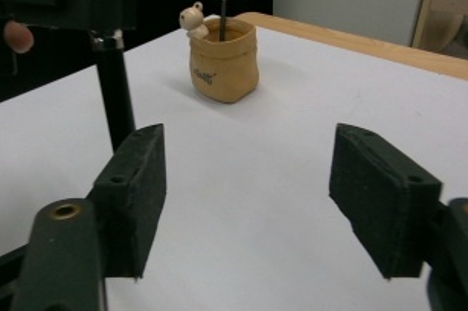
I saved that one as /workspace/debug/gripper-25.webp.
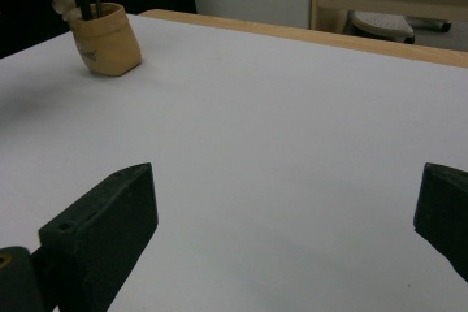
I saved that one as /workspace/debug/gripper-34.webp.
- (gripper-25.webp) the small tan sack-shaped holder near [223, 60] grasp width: 7.7 centimeters
